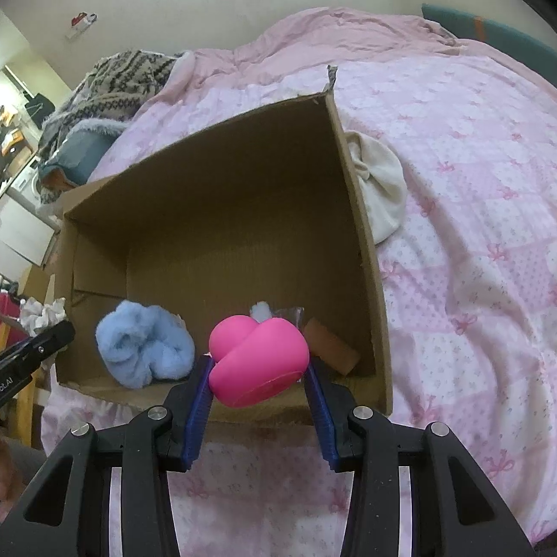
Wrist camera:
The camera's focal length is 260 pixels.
2 centimetres wide hole, the pink rubber duck pass or not
Answer yes or no.
No
distance camera the small brown block
Measure in centimeters. Number only.
19.8
The fluffy blue cloth at column 145, row 342 or the pink rubber duck, which one's closer?
pink rubber duck
I want to know how far the cream cloth at column 380, row 188 is from the camera. Measure in centimeters. Number only.
23.5
